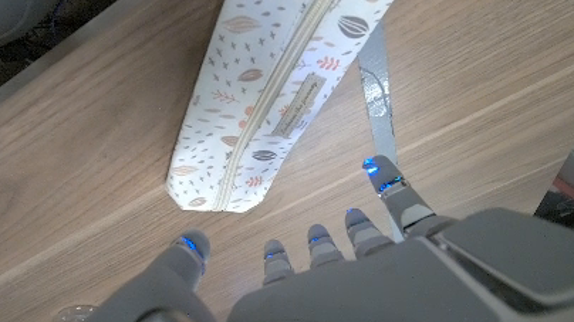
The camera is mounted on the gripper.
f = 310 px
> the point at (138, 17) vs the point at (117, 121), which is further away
point at (117, 121)
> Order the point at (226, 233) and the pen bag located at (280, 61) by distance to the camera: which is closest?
pen bag located at (280, 61)
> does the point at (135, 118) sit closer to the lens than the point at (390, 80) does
yes
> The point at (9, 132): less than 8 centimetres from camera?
no
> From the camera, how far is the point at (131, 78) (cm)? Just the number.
18.2
